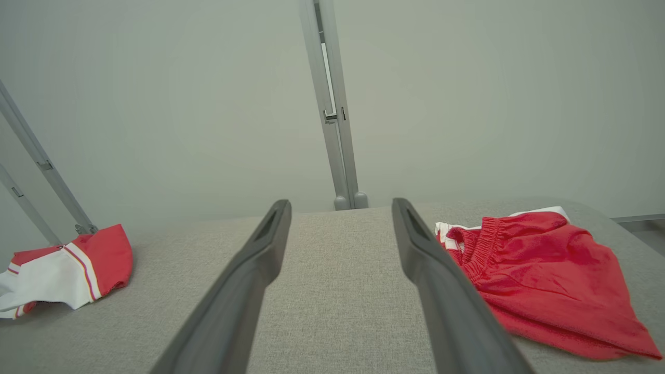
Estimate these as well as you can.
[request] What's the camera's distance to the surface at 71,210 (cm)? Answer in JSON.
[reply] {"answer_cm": 83.5}
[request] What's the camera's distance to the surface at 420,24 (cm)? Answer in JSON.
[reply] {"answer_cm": 46.0}
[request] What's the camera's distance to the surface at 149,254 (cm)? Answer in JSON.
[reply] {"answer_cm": 41.9}
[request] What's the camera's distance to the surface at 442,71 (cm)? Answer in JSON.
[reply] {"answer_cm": 49.8}
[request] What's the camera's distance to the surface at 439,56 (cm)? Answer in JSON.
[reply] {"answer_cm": 48.7}
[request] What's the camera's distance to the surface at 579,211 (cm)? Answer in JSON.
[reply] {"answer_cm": 35.5}
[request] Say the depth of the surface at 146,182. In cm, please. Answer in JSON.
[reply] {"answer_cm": 74.8}
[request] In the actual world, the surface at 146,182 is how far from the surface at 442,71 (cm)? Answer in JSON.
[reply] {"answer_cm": 83.6}
